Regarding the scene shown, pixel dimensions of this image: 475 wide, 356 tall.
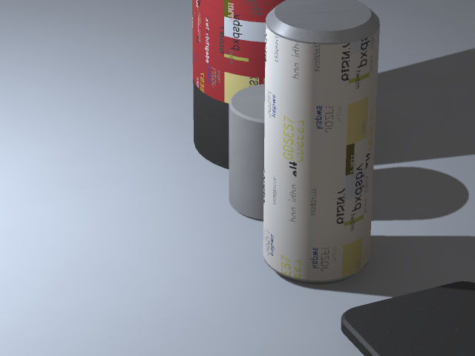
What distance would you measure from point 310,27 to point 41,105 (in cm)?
28.3

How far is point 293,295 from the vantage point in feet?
2.758

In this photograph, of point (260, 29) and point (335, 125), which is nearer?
point (335, 125)

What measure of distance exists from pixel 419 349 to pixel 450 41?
0.376 m

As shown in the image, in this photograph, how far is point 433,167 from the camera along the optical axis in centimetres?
96.1

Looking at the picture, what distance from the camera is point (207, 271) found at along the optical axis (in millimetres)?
860

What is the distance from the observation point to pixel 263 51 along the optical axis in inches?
36.11

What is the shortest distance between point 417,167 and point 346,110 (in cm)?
16.7

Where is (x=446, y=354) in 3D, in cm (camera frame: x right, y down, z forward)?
(9.4, 7.9, 78.0)

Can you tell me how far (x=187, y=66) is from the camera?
1.081m

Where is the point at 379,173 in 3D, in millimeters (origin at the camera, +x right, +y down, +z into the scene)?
(78, -2, 954)

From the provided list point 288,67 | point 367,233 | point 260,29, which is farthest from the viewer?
point 260,29

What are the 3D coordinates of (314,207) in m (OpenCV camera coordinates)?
(0.036, 0.014, 0.825)

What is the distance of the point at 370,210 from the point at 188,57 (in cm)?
27.9

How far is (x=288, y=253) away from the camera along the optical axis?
842 mm

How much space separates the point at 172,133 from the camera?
998 mm

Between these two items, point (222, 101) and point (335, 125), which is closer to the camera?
point (335, 125)

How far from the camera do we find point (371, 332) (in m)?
0.796

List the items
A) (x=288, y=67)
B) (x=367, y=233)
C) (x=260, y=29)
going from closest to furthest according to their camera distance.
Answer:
(x=288, y=67)
(x=367, y=233)
(x=260, y=29)

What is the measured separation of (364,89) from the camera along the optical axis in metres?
0.806

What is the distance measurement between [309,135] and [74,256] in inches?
5.70

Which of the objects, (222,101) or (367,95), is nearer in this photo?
(367,95)
